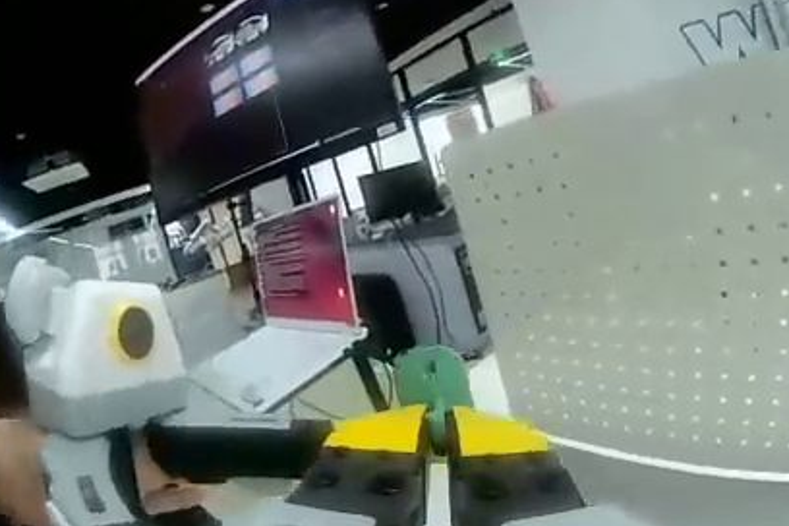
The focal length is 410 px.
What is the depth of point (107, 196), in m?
4.647
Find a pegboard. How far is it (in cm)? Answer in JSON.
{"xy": [755, 263], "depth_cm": 22.7}
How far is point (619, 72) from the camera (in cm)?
239.5
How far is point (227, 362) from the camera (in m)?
0.723
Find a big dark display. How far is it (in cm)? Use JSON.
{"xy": [254, 78], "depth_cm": 63.0}
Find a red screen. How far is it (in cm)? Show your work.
Position in the image: (300, 263)
Edge pixels: (292, 209), (312, 323)
Size in the image = sqrt((312 - 292)^2 + (323 - 209)^2) = 116 px
Real size ≈ 23.0 cm
Distance from the camera = focal length * real size / size in the image = 410 * 23.0 / 116 = 81.3 cm
